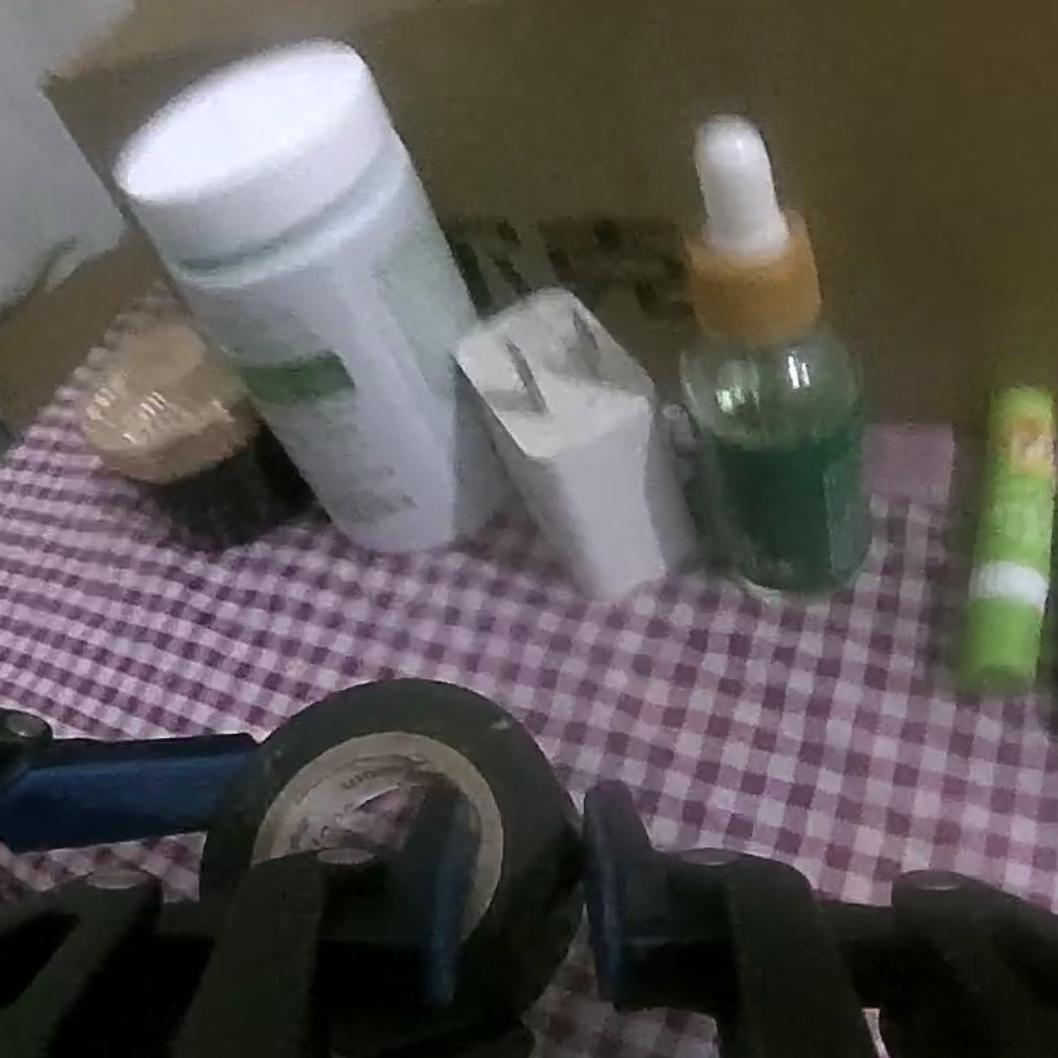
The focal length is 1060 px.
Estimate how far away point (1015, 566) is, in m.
0.176
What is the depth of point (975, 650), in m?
0.173
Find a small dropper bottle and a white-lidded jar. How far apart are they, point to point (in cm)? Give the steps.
Small dropper bottle: pixel (772, 389), depth ~ 16.1 cm
White-lidded jar: pixel (272, 187), depth ~ 16.1 cm
Offset in the image plane ~ 8.7 cm
Depth offset = 16.1 - 16.1 = 0.0 cm
Straight-line distance = sqrt(offset in the image plane**2 + depth offset**2) = sqrt(8.7**2 + 0.0**2) = 8.7 cm
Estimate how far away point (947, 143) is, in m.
0.155
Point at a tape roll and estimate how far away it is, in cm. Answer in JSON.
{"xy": [312, 789], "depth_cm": 15.7}
